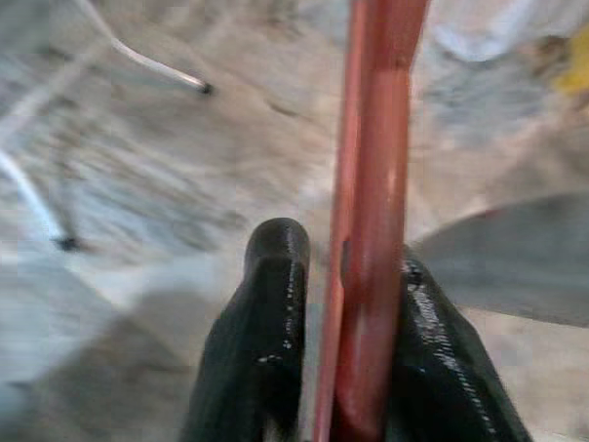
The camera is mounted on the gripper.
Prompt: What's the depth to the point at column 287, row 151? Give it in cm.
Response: 91.8

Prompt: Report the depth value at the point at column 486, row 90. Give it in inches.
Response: 39.8

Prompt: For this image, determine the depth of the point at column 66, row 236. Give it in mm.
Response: 820

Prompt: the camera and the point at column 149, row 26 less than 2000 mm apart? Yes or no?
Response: yes

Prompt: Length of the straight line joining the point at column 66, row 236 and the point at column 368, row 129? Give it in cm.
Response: 89.7

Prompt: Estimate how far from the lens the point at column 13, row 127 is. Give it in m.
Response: 0.904

